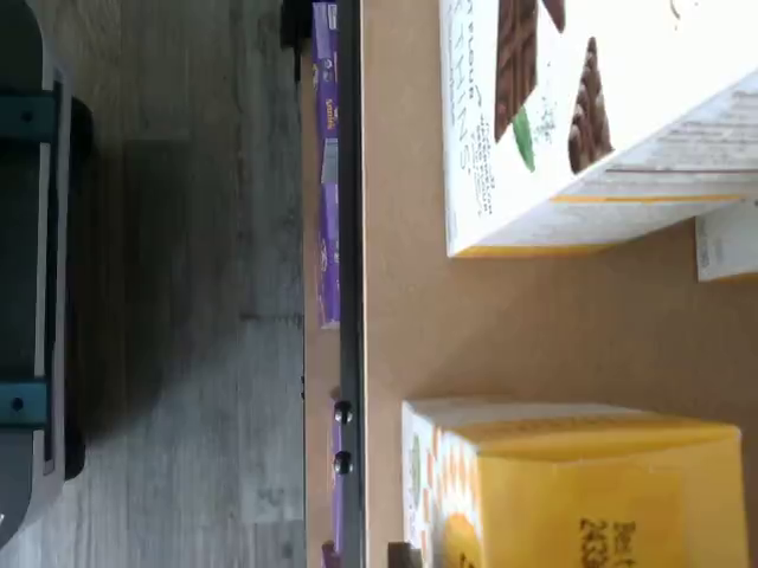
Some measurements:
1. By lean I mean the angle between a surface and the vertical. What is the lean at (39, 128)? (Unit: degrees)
84
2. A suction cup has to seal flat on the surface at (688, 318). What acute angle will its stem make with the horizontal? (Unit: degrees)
90
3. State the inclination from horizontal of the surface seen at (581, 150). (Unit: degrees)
89
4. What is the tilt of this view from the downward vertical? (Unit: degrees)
9
